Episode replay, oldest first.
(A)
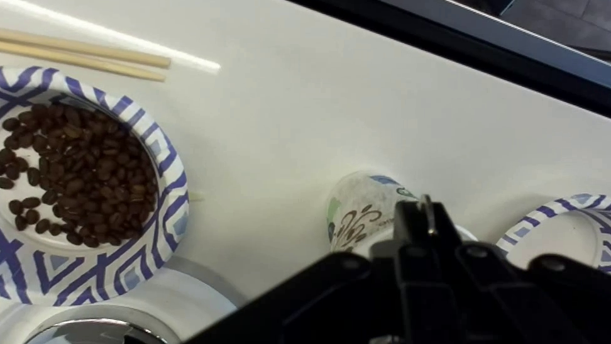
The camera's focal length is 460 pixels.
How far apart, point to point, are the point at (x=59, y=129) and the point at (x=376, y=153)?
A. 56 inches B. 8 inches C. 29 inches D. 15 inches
B.
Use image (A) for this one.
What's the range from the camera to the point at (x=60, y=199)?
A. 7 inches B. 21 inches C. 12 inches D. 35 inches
C.
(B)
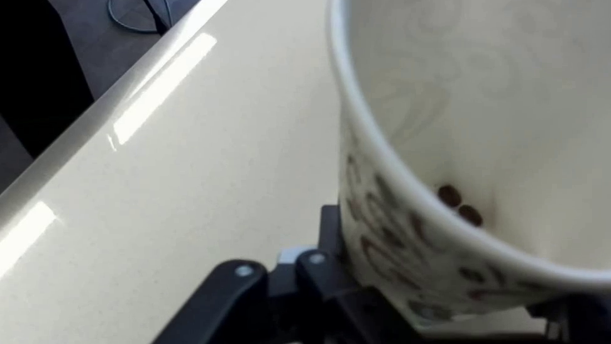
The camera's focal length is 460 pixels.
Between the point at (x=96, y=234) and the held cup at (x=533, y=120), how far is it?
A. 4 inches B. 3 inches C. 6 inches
C.
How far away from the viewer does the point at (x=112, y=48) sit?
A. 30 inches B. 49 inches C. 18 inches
B.
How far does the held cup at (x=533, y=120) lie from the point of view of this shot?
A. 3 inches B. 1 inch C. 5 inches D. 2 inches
C.
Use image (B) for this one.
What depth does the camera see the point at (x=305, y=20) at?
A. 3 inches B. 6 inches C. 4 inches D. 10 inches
D.
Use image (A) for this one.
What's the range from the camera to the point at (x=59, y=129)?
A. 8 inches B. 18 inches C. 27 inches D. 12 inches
D.
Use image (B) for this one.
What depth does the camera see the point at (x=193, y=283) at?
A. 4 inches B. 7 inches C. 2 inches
B.
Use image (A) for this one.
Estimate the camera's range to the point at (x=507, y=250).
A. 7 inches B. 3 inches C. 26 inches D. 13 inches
D.
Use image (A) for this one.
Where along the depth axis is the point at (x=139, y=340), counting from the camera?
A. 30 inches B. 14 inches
B.
